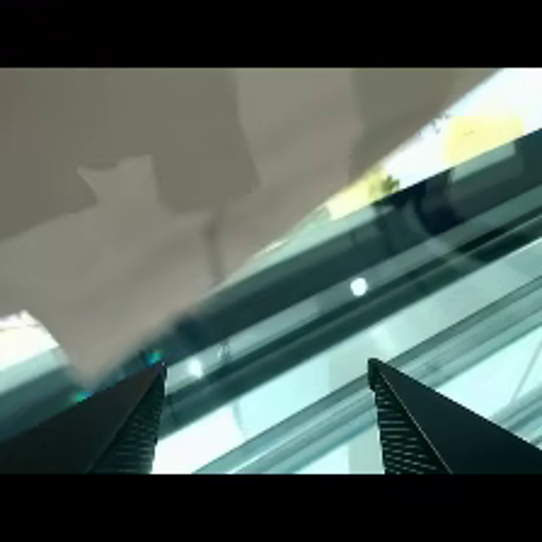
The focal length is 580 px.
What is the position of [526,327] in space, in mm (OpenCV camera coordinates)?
(149, 26, 317)

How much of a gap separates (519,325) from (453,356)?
44 mm

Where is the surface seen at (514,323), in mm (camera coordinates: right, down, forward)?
(141, 23, 313)

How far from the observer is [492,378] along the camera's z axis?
1.041ft

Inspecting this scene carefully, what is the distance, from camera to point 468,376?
0.310m

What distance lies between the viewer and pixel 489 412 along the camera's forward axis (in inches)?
12.75

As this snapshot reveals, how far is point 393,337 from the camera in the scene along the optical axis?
0.935 feet

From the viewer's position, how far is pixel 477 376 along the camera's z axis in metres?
0.313

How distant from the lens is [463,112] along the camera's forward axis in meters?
0.266

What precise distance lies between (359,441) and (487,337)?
3.51 inches

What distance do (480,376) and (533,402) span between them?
48mm

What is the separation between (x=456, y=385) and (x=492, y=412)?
0.117ft

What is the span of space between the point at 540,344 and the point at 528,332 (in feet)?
0.044

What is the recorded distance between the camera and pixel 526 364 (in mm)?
324

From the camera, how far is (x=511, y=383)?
12.75 inches

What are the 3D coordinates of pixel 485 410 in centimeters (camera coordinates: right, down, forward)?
(12.9, 7.2, 32.2)

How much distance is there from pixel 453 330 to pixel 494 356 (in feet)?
0.116

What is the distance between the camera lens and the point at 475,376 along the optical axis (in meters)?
0.312
